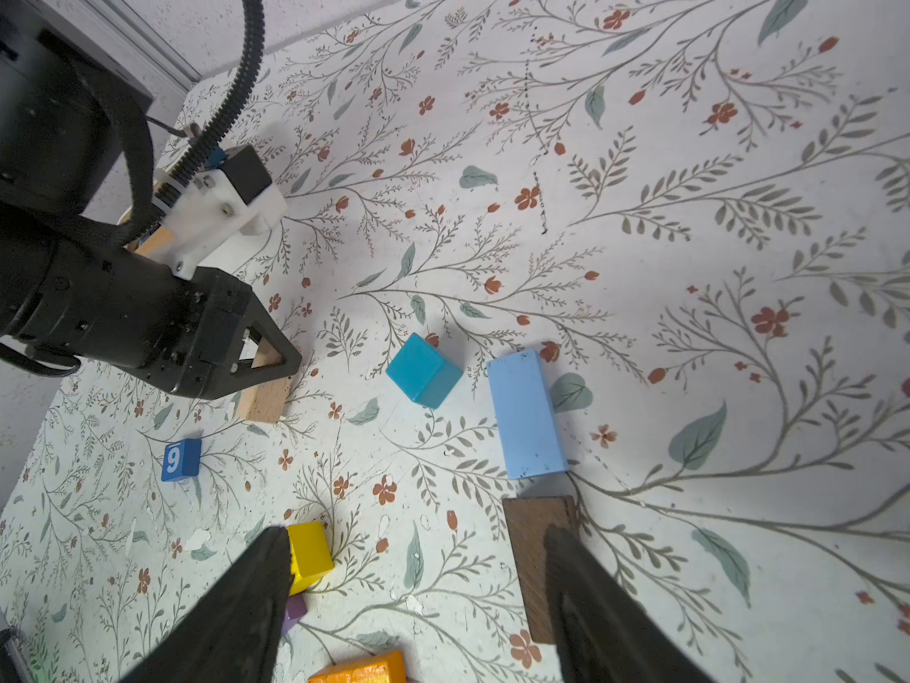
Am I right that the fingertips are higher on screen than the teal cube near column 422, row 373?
No.
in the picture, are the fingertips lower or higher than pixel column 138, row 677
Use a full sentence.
The fingertips are higher in the picture.
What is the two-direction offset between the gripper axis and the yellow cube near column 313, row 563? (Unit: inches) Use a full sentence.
To center the yellow cube near column 313, row 563 on the tool axis, the gripper moves 2.4 inches to the left and 5.3 inches down.
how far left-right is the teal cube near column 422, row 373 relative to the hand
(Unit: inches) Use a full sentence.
To line the gripper up with the teal cube near column 422, row 373, it needs to move 0.2 inches to the right.
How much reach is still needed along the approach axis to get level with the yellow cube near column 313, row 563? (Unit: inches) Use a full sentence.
Only counting the approach direction, the yellow cube near column 313, row 563 is forward of the fingertip plane by 3.4 inches.
